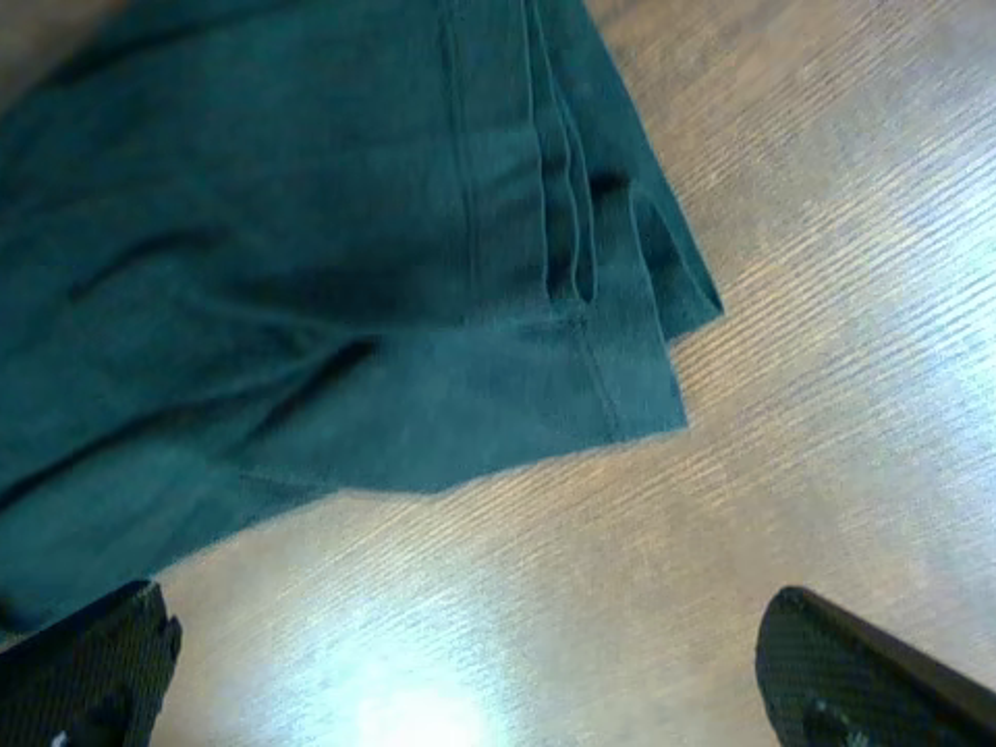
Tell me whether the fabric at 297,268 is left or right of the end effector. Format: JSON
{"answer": "left"}
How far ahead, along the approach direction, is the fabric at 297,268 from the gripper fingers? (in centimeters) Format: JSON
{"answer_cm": 14.0}
